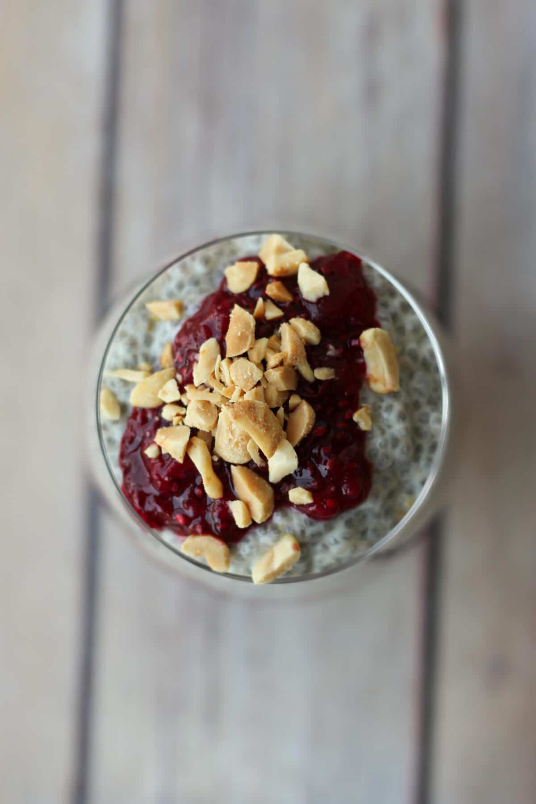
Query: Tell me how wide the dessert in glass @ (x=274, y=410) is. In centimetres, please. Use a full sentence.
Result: In reality, the dessert in glass @ (x=274, y=410) is 6.8 cm wide.
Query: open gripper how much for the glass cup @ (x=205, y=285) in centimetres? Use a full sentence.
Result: Width-wise, the glass cup @ (x=205, y=285) comes in at 7.4 cm.
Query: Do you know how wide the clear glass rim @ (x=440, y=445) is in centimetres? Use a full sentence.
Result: The clear glass rim @ (x=440, y=445) measures 7.1 cm across.
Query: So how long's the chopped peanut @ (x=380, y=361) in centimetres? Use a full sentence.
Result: The longest side of the chopped peanut @ (x=380, y=361) is approximately 1.3 cm.
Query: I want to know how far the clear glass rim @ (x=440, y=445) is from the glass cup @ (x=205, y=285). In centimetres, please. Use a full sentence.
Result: The clear glass rim @ (x=440, y=445) and the glass cup @ (x=205, y=285) sit about 5.7 cm from each other.
